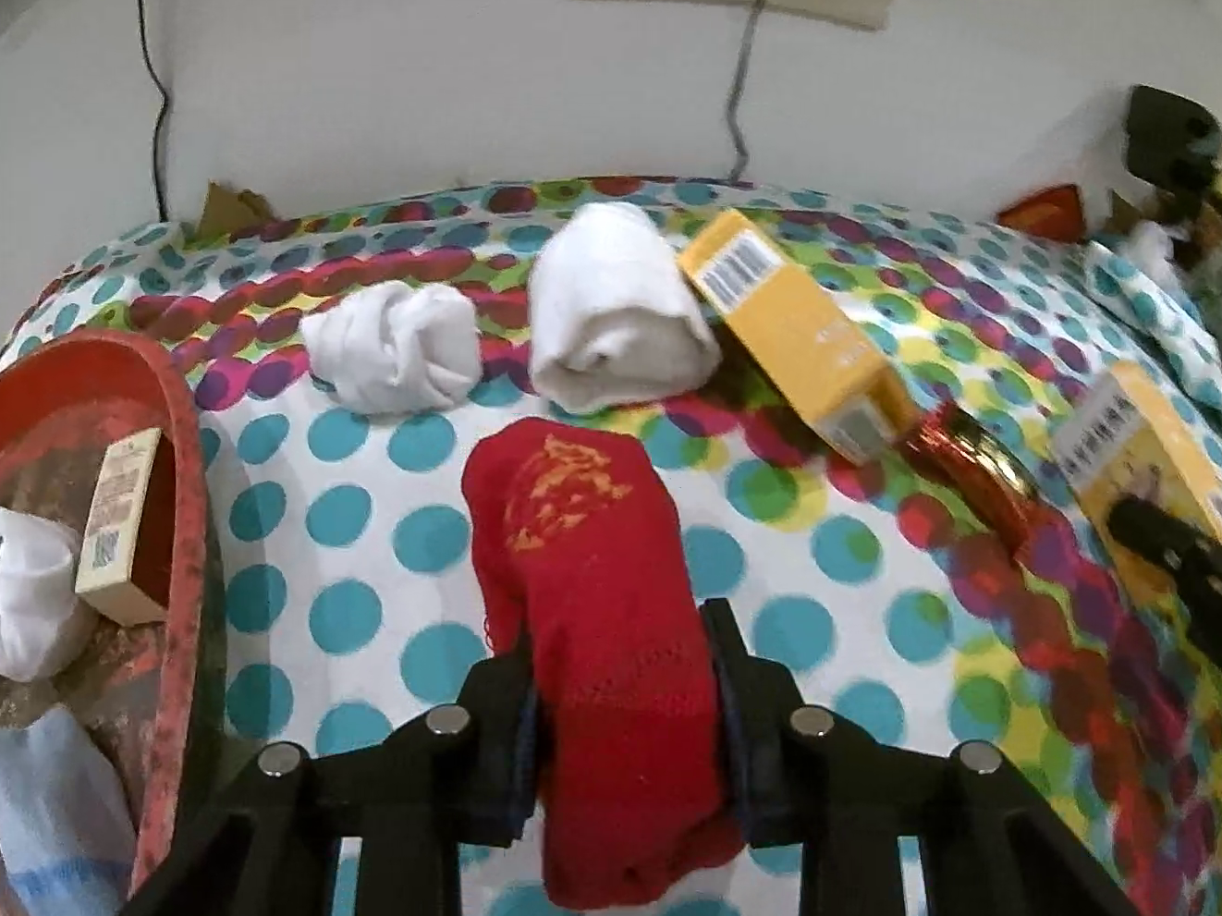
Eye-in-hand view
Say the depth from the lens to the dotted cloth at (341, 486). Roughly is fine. 16cm.
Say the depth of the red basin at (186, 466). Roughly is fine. 12cm.
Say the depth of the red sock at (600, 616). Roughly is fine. 9cm.
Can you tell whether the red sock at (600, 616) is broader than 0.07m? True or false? False.
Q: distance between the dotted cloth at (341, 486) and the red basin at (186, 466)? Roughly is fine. 5cm.
